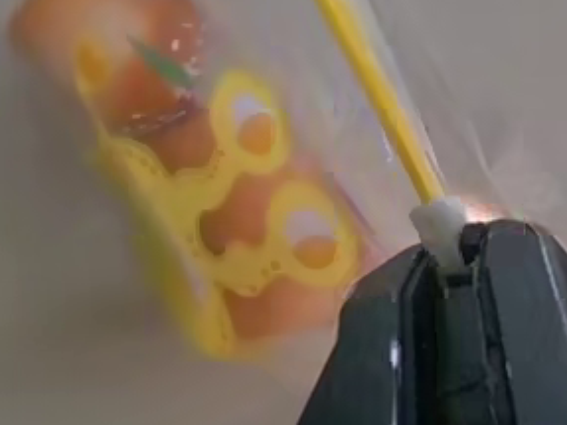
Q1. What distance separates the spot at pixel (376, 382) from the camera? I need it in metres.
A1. Close to 0.070 metres.

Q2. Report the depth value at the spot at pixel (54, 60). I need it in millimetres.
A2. Roughly 217 millimetres.

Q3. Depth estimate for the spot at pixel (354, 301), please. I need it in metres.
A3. The spot at pixel (354, 301) sits about 0.082 metres away.

